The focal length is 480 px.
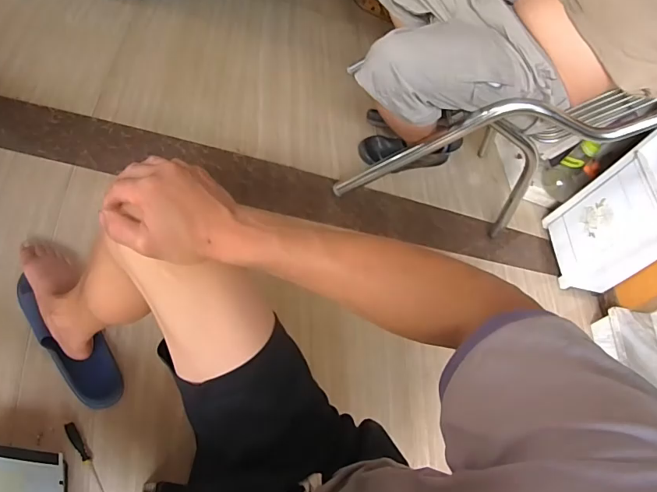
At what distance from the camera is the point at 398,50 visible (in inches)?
32.92

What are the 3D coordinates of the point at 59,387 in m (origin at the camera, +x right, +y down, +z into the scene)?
(-0.443, 0.248, 0.687)

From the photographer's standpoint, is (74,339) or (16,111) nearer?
(74,339)

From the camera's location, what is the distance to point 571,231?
1.437m

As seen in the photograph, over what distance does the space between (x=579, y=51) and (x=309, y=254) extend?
34.57 inches

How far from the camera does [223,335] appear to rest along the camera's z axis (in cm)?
44.2

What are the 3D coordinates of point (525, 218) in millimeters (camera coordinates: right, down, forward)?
(660, -80, 1504)

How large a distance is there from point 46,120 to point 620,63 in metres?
1.302

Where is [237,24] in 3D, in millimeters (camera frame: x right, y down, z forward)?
(-274, -679, 1335)

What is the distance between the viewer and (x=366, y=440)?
557 mm

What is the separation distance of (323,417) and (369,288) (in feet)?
0.691

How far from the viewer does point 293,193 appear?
3.731 feet

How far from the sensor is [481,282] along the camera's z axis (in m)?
0.379

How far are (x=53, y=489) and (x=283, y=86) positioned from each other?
1.145 metres

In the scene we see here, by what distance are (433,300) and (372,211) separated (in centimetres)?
86.2

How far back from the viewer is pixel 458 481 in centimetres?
28.0

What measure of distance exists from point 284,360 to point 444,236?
958 mm

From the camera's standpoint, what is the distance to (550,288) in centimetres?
140.8

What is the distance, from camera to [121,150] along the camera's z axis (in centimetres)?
96.6

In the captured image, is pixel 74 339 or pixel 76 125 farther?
pixel 76 125
